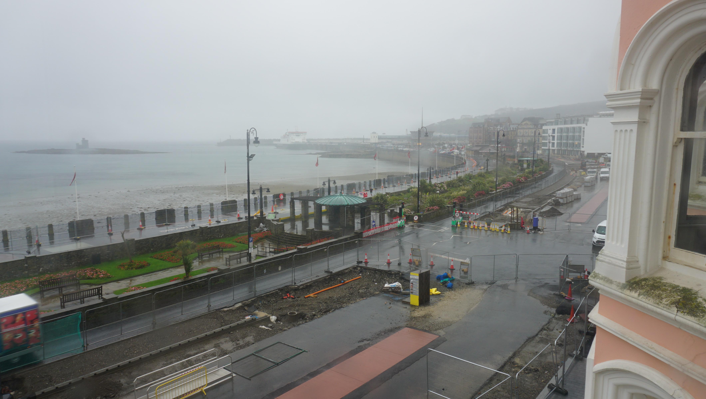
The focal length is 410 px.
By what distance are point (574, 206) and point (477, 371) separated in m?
30.0

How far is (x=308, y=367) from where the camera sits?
33.1 feet

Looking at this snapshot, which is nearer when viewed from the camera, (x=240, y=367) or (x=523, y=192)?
(x=240, y=367)

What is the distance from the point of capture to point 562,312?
42.7 feet

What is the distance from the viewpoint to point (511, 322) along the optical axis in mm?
12406

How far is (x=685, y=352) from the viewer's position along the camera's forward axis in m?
3.29

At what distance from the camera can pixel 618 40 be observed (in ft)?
13.5

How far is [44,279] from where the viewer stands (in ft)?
53.6

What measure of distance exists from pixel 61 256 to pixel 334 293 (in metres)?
12.7

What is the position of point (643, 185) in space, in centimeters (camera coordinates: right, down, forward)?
(270, -13, 385)

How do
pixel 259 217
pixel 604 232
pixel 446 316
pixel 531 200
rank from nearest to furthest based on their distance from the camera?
pixel 446 316, pixel 604 232, pixel 259 217, pixel 531 200

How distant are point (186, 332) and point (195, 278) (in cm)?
365

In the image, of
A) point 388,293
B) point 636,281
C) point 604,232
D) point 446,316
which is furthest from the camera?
point 604,232

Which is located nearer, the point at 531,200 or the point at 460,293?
the point at 460,293

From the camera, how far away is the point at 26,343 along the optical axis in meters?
10.3

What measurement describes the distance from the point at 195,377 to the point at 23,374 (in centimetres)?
441

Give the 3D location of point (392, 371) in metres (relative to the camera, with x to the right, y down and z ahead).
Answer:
(0.93, 4.05, 9.77)

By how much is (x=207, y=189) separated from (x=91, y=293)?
62613mm

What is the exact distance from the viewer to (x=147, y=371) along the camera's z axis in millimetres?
10031

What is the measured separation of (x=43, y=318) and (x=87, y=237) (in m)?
16.0

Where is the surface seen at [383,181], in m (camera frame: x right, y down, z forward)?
(4.40, -2.57, 59.03)

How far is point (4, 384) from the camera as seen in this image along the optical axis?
9305mm

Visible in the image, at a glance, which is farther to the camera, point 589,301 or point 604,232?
point 604,232
